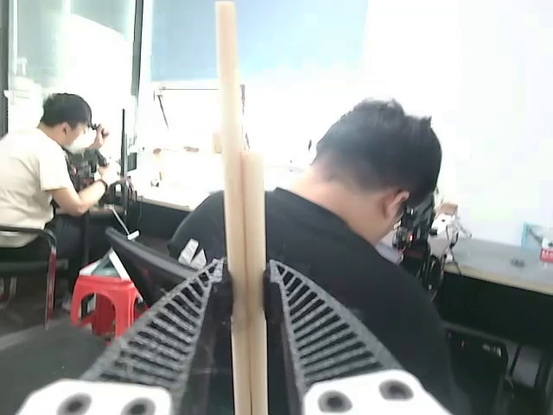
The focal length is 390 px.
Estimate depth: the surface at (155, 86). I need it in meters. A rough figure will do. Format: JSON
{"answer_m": 2.1}

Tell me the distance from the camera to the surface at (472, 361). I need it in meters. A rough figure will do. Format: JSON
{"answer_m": 1.5}

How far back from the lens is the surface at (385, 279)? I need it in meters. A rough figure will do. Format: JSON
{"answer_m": 0.5}

